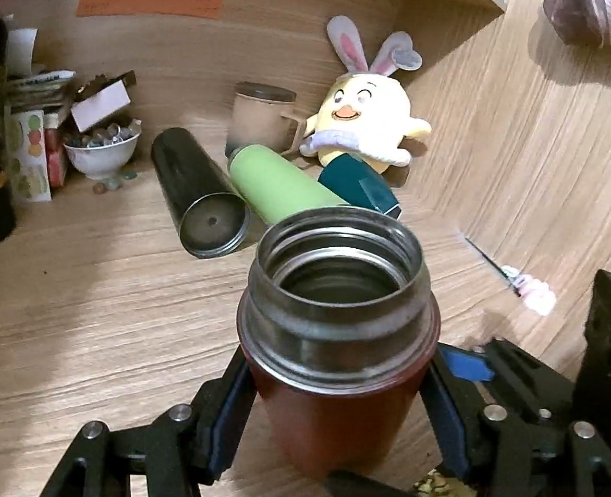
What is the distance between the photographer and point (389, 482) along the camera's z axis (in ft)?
0.455

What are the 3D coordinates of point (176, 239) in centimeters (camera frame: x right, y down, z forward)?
(-12.0, -0.9, 28.0)

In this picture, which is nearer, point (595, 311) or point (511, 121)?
point (595, 311)

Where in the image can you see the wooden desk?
(52, 307)

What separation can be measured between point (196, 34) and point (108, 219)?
285 mm

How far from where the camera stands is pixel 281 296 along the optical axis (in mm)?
68

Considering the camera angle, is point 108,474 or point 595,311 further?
point 595,311

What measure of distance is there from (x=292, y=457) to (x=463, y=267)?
0.325 metres

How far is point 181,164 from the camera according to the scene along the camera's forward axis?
28.5cm

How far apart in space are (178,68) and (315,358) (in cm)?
46.0

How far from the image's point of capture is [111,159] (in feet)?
1.051

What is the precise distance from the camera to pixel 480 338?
0.846ft

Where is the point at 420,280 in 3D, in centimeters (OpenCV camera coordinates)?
(2.7, 0.7, 7.3)

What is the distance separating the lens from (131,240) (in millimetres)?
264

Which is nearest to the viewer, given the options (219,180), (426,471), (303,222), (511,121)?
(303,222)

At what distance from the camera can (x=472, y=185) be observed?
417 mm

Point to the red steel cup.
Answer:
(339, 349)

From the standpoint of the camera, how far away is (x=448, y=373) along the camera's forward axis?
0.086 meters

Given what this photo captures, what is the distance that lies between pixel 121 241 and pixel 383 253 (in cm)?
25.4
